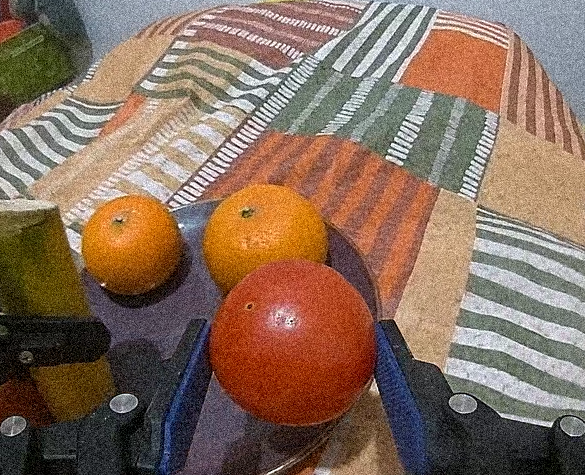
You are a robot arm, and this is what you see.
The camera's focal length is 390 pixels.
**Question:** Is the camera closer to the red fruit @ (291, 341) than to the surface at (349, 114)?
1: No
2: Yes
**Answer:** 2: Yes

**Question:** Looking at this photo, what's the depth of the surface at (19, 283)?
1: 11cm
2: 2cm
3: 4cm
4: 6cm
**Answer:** 1: 11cm

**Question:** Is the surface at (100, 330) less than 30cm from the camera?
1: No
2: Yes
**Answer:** 2: Yes

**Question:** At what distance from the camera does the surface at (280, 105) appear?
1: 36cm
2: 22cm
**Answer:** 1: 36cm

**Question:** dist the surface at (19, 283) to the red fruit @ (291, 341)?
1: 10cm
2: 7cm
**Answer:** 1: 10cm

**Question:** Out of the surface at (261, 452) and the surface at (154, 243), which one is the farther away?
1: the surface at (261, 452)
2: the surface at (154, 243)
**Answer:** 2: the surface at (154, 243)

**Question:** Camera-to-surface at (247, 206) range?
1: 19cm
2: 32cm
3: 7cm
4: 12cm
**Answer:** 1: 19cm

